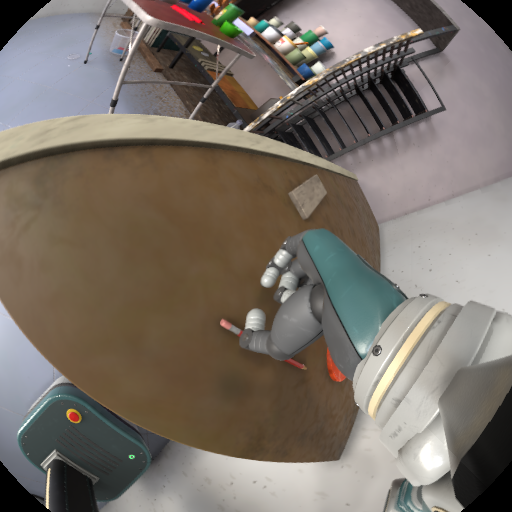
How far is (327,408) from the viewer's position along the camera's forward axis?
0.943 feet

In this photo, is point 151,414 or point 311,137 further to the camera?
point 311,137

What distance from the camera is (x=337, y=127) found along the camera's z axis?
1.156 metres

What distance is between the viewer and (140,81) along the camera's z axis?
45.5 centimetres

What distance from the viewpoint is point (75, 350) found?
9.1cm

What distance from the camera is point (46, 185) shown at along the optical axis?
0.093 m

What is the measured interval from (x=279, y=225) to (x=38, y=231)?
30.9cm

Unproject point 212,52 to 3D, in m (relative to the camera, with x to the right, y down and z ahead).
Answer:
(-0.420, -1.966, 1.144)

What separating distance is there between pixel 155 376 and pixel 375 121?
5.379 ft

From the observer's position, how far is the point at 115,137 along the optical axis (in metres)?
0.139

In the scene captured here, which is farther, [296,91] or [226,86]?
[226,86]

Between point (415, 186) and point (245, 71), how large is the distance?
167.1 centimetres

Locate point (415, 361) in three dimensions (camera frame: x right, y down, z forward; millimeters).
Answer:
(47, 31, 39)

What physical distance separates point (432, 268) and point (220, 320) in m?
0.965

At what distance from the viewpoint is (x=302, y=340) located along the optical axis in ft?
0.326

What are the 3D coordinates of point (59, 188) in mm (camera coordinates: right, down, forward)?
(-170, -58, 103)

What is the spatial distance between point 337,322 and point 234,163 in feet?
0.882

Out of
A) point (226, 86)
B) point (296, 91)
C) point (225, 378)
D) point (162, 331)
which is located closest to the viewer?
point (162, 331)

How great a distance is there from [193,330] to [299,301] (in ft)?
0.385

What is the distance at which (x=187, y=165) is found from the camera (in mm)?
211

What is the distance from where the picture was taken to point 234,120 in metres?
1.436

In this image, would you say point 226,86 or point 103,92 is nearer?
point 103,92

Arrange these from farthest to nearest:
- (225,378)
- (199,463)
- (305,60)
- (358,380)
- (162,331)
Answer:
(305,60)
(199,463)
(225,378)
(162,331)
(358,380)
